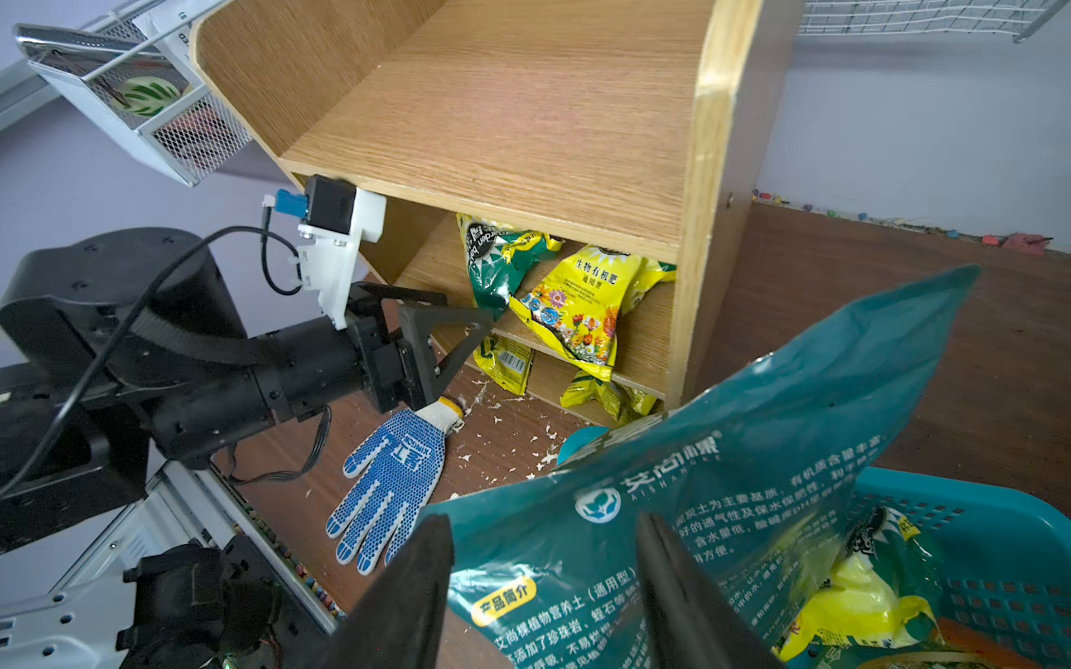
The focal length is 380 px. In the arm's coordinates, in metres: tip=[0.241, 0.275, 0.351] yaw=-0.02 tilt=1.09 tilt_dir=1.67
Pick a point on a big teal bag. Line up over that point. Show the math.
Big teal bag: at (533, 602)
Going straight down, the gripper lands at: (571, 561)
Gap right in the image: about -0.017 m
Gap up in the image: about -0.011 m
Image right, in the arm's axes = (cos(yaw), sin(yaw)) = (cos(-0.02), sin(-0.02)) = (1.000, -0.020)
Image up, in the arm's axes = (-sin(yaw), cos(yaw)) = (0.020, 1.000)
Move = gap right * image right + gap up * image up = -0.017 * (1.000, -0.020) + (-0.011) * (0.020, 1.000) = (-0.017, -0.011) m
New position = tip + move = (0.241, 0.275) + (-0.017, -0.011) = (0.224, 0.264) m
Length of the move = sqrt((-0.017)^2 + (-0.011)^2) = 0.02025 m
Already lined up (within 0.02 m)? 0.02025 >= 0.02, so no
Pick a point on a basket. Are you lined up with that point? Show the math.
Basket: at (976, 526)
Going straight down, the gripper lands at: (571, 561)
Gap right in the image: about 0.271 m
Gap up in the image: about 0.035 m
Image right, in the arm's axes = (cos(yaw), sin(yaw)) = (cos(-0.02), sin(-0.02)) = (1.000, -0.020)
Image up, in the arm's axes = (-sin(yaw), cos(yaw)) = (0.020, 1.000)
Move = gap right * image right + gap up * image up = 0.271 * (1.000, -0.020) + 0.035 * (0.020, 1.000) = (0.272, 0.030) m
New position = tip + move = (0.241, 0.275) + (0.272, 0.030) = (0.513, 0.305) m
Length of the move = sqrt(0.272^2 + 0.030^2) = 0.274 m
Lined up (within 0.02 m)? 0.274 >= 0.02, so no
